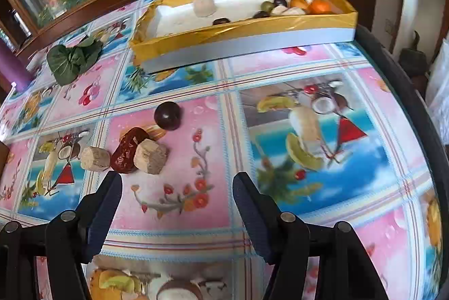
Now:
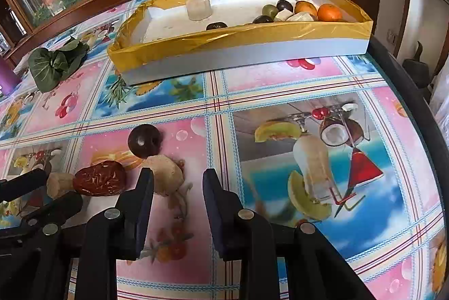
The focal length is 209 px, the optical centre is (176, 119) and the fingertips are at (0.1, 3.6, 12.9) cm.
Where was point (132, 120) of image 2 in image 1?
[154, 101]
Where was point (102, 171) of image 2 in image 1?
[131, 143]
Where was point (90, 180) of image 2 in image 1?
[121, 152]
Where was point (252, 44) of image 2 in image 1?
[253, 35]
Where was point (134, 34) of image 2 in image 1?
[148, 29]
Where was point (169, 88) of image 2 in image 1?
[184, 74]
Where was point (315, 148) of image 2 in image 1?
[307, 116]
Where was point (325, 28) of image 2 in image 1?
[313, 20]
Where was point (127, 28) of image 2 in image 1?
[142, 25]
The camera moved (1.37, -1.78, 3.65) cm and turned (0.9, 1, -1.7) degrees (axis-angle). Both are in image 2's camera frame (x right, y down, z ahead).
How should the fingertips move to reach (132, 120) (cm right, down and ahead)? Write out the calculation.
Match in image 1: (154, 101)
Lens distortion: small
With the camera's turn undone = (154, 101) rotated by (-0.9, -1, 1.7) degrees = (151, 104)
Shift in x = 151 - 132 = 19 px
Pixels from centre = 151 - 176 = -25 px
Depth = (focal length * move right - pixels from centre * move ahead) / shift = (209 * 1.37 - (-25) * 3.65) / 19 = (286.33 - (-91.25)) / 19 = 377.58 / 19 = 19.9 cm
Right of the camera = (x - centre x) * depth / focal length = (132 - 176) * 19.9 / 209 = -4.2 cm
Down from the camera = (y - centre y) * depth / focal length = (120 - 119) * 19.9 / 209 = 0.1 cm
From the fingertips = (right, down, depth) - fingertips = (-4.2, 0.1, 19.9) - (0.1, 3.6, 12.9) = (-4.3, -3.5, 7.0) cm
Between the fingers? no
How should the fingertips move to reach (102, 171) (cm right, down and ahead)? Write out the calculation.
Match in image 1: (131, 143)
Lens distortion: too large to triangulate
Depth ~ 14.4 cm
Right of the camera ~ -5.4 cm
Down from the camera ~ 3.8 cm
From the fingertips = (right, down, depth) - fingertips = (-5.4, 3.8, 14.4) - (0.1, 3.6, 12.9) = (-5.5, 0.2, 1.5) cm
Between the fingers? no
